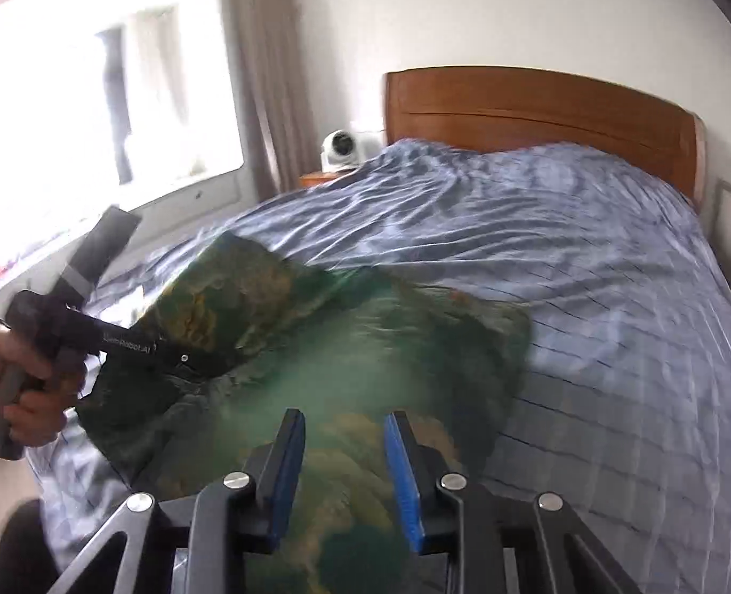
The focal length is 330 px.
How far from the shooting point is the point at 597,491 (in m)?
0.179

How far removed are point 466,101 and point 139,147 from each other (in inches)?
91.80

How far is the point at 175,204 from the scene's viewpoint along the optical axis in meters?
1.864

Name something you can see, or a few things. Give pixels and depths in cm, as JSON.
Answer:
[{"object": "sheet", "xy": [617, 282], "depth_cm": 51.5}]

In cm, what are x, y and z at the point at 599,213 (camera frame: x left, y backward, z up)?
(-81.9, -91.1, 31.4)

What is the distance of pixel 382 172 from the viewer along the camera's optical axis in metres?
1.337

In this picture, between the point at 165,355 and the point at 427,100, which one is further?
the point at 427,100

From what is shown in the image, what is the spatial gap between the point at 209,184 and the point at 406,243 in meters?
1.883

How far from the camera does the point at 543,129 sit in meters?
1.284

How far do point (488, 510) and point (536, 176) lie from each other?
4.507ft

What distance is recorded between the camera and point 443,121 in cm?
158.5

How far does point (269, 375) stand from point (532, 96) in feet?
5.707

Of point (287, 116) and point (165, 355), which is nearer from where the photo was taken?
point (165, 355)

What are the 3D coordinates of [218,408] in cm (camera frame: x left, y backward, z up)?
(10.7, -21.3, -8.0)

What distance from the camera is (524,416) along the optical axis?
26.8 centimetres

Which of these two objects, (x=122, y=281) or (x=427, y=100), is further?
(x=427, y=100)

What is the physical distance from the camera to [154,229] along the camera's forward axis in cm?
179.3

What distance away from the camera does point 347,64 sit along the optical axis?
5.999 ft
